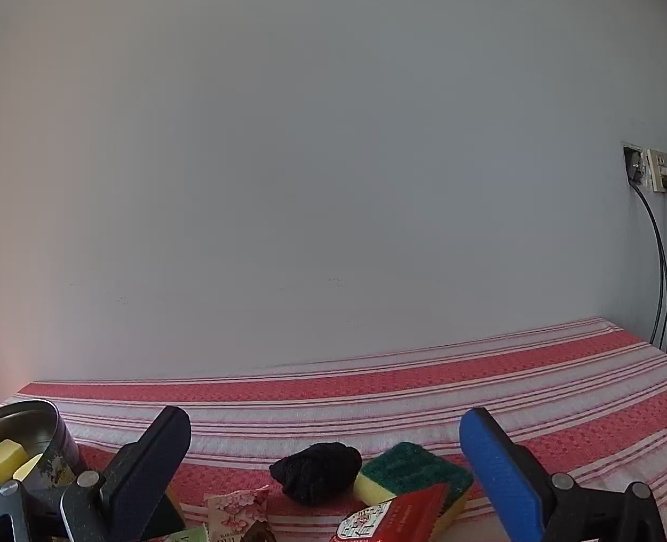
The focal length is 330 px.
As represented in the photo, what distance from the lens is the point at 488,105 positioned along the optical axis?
0.367m

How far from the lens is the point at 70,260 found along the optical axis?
1.381 ft

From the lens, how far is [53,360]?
457mm

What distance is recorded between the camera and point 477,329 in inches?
16.37

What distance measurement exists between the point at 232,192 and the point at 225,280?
0.379 ft

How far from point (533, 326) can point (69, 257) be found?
73.9 cm

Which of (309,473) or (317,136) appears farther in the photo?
(317,136)

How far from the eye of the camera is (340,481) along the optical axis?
0.183 metres

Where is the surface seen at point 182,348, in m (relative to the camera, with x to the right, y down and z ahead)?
(-0.221, 0.108, 0.436)

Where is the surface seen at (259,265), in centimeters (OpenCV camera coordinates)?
(-9.4, -0.8, 41.4)

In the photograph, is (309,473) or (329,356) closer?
(309,473)

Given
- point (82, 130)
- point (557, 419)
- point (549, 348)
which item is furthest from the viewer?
point (82, 130)

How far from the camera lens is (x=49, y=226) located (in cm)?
41.1

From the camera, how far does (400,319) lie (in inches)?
16.51

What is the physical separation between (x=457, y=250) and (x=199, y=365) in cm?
38.9

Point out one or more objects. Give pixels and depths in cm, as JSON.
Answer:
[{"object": "striped cloth", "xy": [561, 390], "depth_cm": 25.3}, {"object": "black cloth ball", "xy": [316, 471], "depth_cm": 18.4}, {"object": "red packet", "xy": [387, 531], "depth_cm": 11.6}]

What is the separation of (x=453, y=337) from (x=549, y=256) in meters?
0.186

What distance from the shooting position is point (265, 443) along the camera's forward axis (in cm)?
26.8
